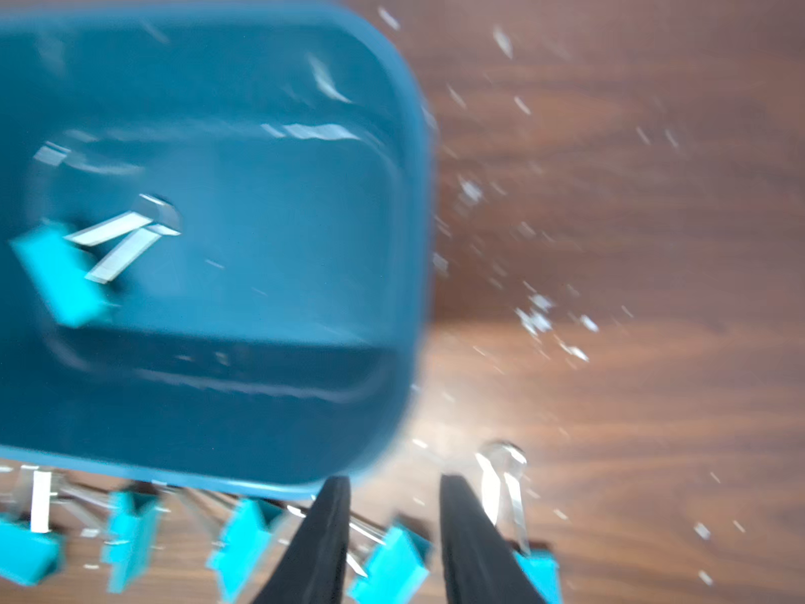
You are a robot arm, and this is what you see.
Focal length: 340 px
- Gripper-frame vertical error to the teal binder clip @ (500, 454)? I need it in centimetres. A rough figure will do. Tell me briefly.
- You'd move 6 centimeters down.
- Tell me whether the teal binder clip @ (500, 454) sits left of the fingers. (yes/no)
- No.
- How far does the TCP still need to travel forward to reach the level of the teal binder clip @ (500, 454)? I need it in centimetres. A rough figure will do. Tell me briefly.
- The teal binder clip @ (500, 454) is 7 centimeters ahead.
